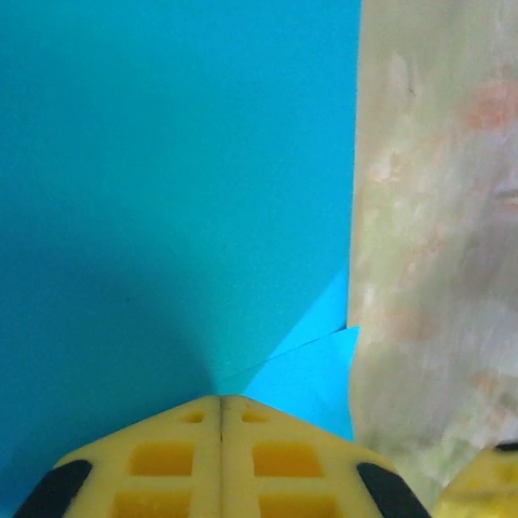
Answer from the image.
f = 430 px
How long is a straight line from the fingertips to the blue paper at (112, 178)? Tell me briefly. About 5.3 cm straight-line.
